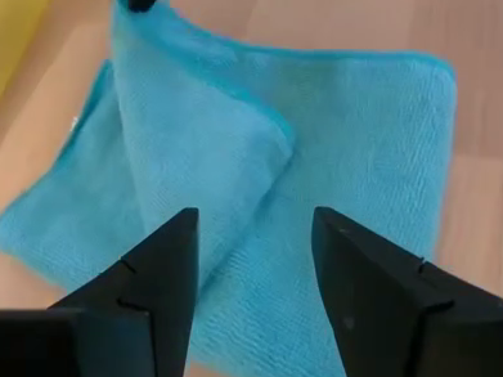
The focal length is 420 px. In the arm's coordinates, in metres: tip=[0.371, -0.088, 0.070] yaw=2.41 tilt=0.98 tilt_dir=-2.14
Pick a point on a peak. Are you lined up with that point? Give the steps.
Peak: at (138, 13)
Where the gripper would land if lowered vertically: (282, 301)
Gap right in the picture ≈ -0.050 m
Gap up in the picture ≈ 0.123 m
Picture right, in the arm's axes = (cos(yaw), sin(yaw)) = (cos(2.41), sin(2.41)) = (-0.744, 0.668)
Picture up, in the arm's axes = (-sin(yaw), cos(yaw)) = (-0.668, -0.744)
Move = gap right × picture right + gap up × picture up = -0.050 × (-0.744, 0.668) + 0.123 × (-0.668, -0.744) = (-0.045, -0.125) m
New position = tip + move = (0.371, -0.088) + (-0.045, -0.125) = (0.326, -0.213) m
Length of the move = √((-0.045)² + (-0.125)²) = 0.133 m
Lined up (within 0.02 m)? 0.133 ≥ 0.02, so no
